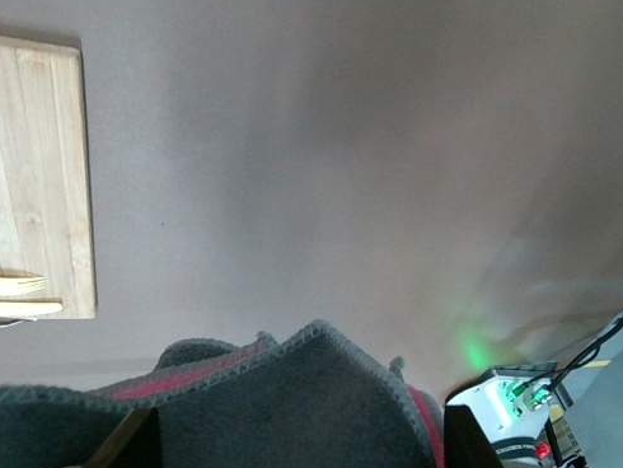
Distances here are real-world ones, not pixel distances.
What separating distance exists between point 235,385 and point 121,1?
0.33 metres

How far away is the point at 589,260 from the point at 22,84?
2.423 ft

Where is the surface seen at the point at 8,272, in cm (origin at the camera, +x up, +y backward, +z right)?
(-4.1, -52.7, -31.7)

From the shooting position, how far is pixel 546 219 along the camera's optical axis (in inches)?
24.89

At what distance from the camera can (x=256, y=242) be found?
1.881 feet

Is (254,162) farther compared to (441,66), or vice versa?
(254,162)

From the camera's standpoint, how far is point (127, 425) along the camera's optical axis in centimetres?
13.9

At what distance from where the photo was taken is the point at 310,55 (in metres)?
0.43

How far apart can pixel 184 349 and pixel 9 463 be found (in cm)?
9.7

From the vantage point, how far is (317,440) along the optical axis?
6.23 inches

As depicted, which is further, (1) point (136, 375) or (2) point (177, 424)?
(1) point (136, 375)

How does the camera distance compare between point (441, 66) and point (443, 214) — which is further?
point (443, 214)

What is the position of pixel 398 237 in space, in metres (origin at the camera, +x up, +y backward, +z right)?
(-0.004, -0.609, 0.109)

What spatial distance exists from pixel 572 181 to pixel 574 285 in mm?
244

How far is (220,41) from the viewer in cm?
40.7

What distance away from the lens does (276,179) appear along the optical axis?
1.690ft

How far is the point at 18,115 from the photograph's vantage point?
0.41 m

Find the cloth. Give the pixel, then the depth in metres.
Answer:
(271,429), 0.163 metres
